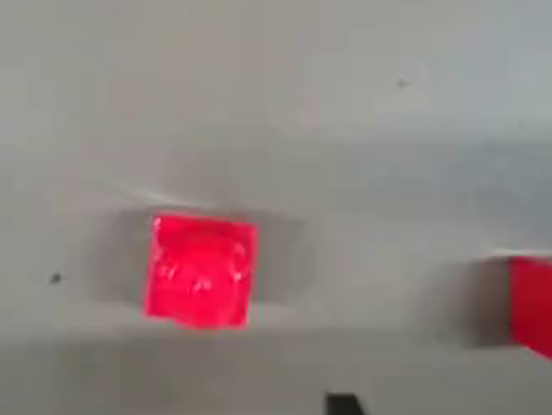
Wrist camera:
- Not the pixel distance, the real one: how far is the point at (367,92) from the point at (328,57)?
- 1.8 cm
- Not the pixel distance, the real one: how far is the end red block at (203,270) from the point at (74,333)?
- 6.3 cm
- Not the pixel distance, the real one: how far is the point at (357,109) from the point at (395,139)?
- 1.7 cm
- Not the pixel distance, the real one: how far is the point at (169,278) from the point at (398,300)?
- 8.8 cm
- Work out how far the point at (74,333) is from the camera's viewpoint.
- 22.7 cm
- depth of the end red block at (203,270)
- 19.8 cm
